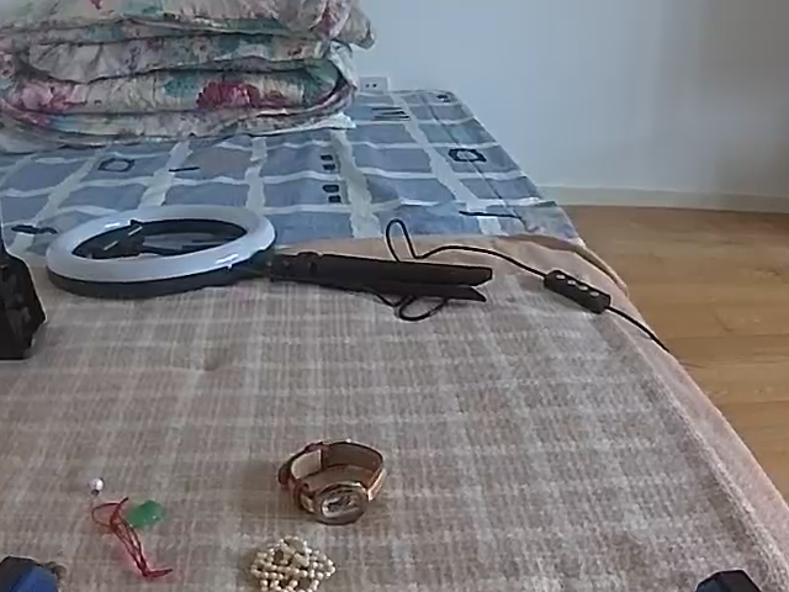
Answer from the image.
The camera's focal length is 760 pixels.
Camera directions only: what left/right, up/down and forward/back move takes the watch @ (x=333, y=481) to the red-corded green pendant @ (x=137, y=519)? Left 11.8 centimetres / down 2.0 centimetres / back 3.4 centimetres.
Is the width of the watch smaller than 3 centimetres? Answer yes or no. No.
